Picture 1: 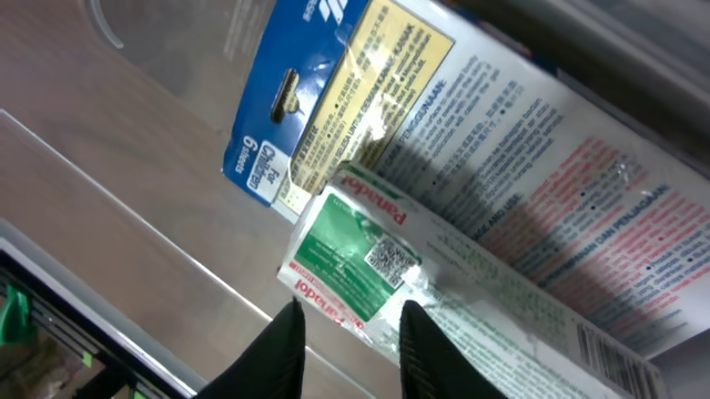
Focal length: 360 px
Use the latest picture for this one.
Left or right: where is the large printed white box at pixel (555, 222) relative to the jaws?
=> right
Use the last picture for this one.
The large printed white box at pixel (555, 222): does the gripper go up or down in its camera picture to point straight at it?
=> up
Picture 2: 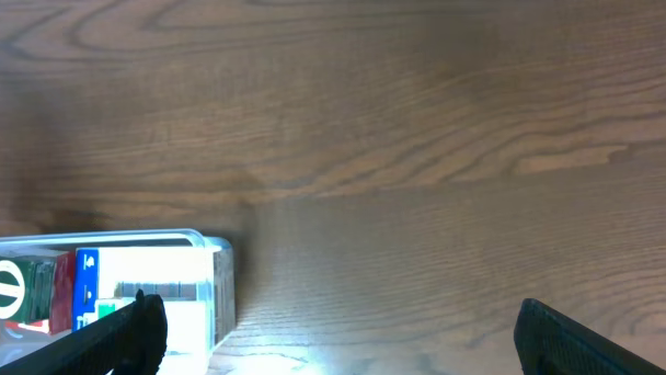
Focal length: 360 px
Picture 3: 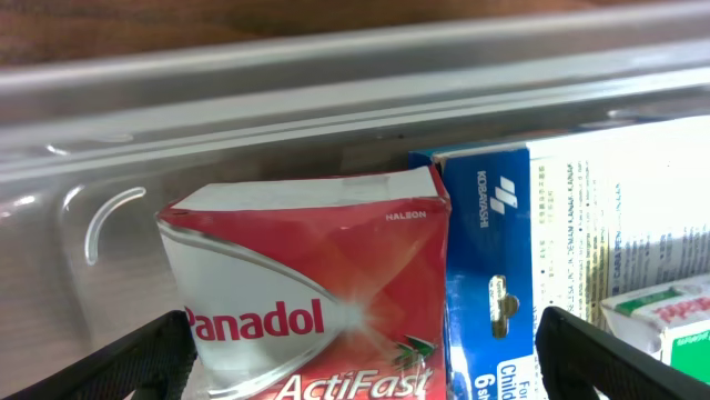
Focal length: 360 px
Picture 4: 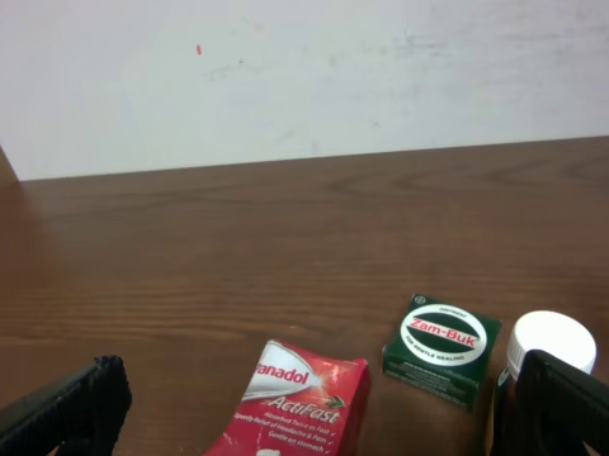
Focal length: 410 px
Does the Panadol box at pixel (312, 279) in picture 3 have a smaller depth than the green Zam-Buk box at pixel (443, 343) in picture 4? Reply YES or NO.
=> YES
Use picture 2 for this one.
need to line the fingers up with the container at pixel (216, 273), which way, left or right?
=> left
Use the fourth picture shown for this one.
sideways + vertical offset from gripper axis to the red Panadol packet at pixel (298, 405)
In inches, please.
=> left: 0.2 in / down: 4.7 in
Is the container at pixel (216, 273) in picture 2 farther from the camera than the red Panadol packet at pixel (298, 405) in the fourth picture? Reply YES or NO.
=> YES
